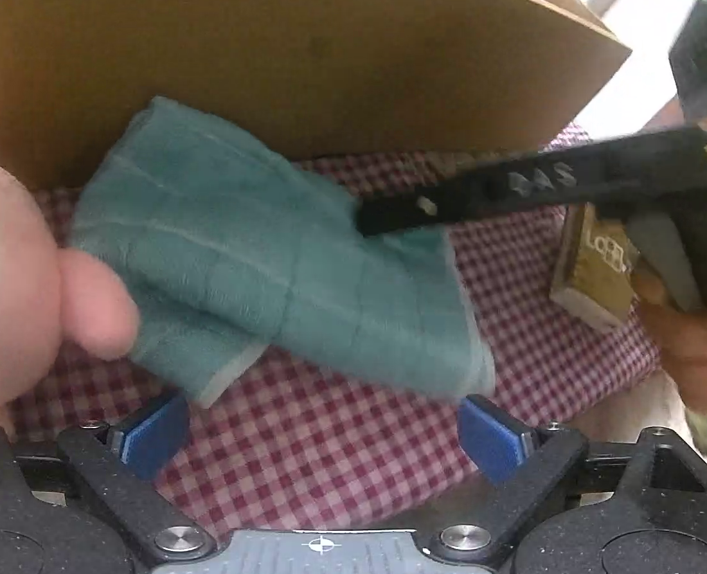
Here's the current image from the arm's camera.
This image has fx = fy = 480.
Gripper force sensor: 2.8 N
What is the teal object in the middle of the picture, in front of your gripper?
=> It is a folded cloth that looks like a small towel.
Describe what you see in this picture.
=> A folded teal cloth lies on a purple and white checkered fabric beside a brown box, with a hand on the left, a black tool reaching in from the right and your blue-tipped gripper jaws at the bottom.
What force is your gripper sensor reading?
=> 2.8 N
Is the spot at pixel [560, 48] in front of the spot at pixel [173, 353], as seen from the camera? Answer yes or no.
=> no
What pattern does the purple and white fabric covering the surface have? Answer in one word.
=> Checkered
